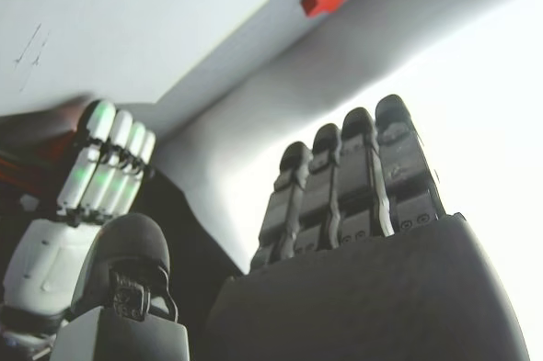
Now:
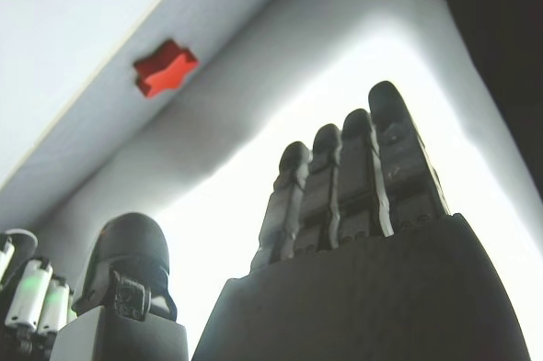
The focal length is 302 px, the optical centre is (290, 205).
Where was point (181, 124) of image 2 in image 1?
[316, 55]
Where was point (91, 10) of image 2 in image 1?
out of view
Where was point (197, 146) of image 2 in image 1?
[326, 79]
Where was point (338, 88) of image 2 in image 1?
[494, 32]
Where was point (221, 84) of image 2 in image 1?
[366, 16]
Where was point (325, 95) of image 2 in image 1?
[477, 37]
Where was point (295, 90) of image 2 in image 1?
[445, 29]
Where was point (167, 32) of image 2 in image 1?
out of view
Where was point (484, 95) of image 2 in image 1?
out of view
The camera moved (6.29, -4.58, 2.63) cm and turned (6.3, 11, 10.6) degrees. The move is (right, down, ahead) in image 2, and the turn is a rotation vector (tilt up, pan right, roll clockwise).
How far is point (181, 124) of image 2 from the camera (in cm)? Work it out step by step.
Same point in image 1: (316, 55)
Lens distortion: small
With the camera's turn undone = (316, 55) rotated by (-6.3, -11, -10.6) degrees = (234, 96)
Disparity in x = 234 - 181 = 53 px
Pixels from centre = 234 - 290 = -56 px
Depth = (focal length · move right - pixels from centre · move ahead) / disparity = (302 · 6.29 - (-56) · 2.63) / 53 = (1899.58 - (-147.28)) / 53 = 2046.86 / 53 = 38.6 cm
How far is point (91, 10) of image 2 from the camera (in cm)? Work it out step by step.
Same point in image 1: out of view, so can't triangulate
Estimated depth ≈ 16.7 cm
